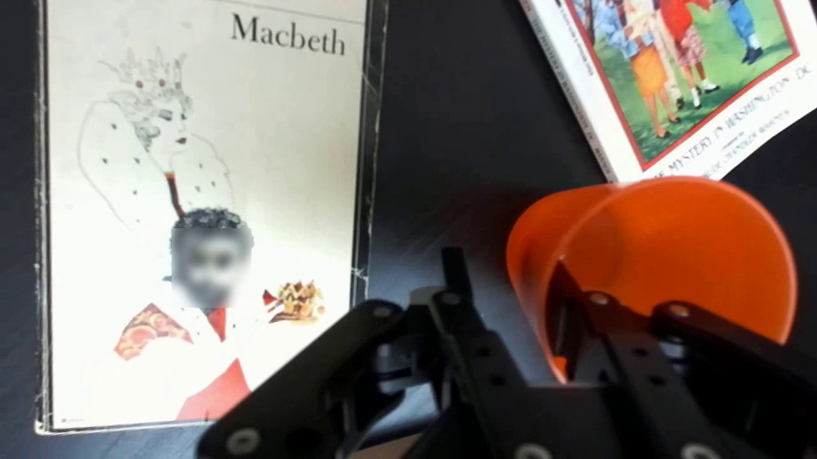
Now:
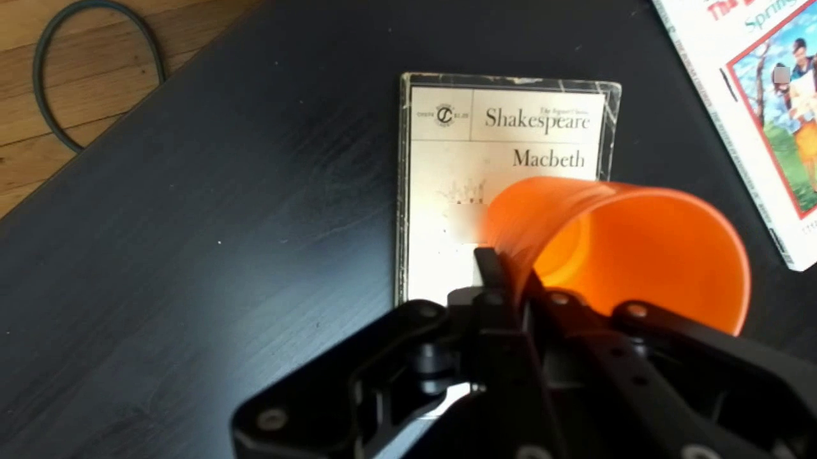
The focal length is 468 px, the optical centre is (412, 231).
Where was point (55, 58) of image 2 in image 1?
out of view
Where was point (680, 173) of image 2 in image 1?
[496, 96]
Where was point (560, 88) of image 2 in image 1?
out of view
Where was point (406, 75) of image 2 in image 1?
out of view
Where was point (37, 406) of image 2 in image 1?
out of view
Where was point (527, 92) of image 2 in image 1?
out of view
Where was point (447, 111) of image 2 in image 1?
out of view
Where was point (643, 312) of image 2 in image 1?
on the gripper
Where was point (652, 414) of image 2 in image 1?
on the gripper
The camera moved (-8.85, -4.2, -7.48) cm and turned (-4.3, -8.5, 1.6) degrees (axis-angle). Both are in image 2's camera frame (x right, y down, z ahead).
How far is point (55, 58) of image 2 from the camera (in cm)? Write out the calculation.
Match in image 1: out of view, so can't triangulate
Depth ≈ 62.0 cm
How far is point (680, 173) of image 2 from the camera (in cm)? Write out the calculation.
Match in image 1: (496, 96)
Lens distortion: small
With the camera's turn undone = (496, 96) rotated by (4.3, 8.5, -1.6) degrees = (569, 47)
Disparity in y = 47 - 173 = -126 px
Pixels from centre = 47 - 231 = -184 px
Depth = (focal length · move down - pixels from centre · move ahead) / disparity = (468 · (-4.2) - (-184) · (-7.48)) / (-126) = (-1965.6 - 1376.32) / (-126) = -3341.92 / (-126) = 26.5 cm
